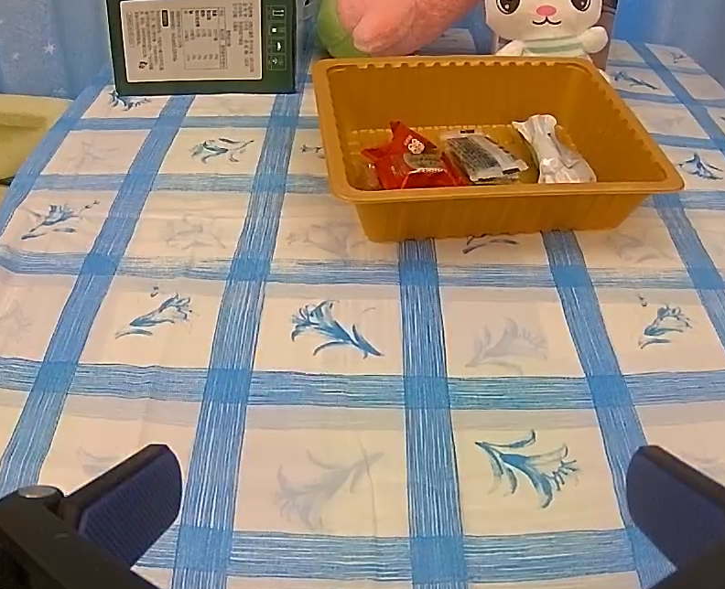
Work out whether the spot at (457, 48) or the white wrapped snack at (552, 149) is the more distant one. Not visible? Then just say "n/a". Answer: The spot at (457, 48), it's more distant.
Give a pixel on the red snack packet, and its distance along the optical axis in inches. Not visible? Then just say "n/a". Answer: (407, 158), 21.2 inches
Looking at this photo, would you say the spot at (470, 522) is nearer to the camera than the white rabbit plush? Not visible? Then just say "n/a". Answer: Yes
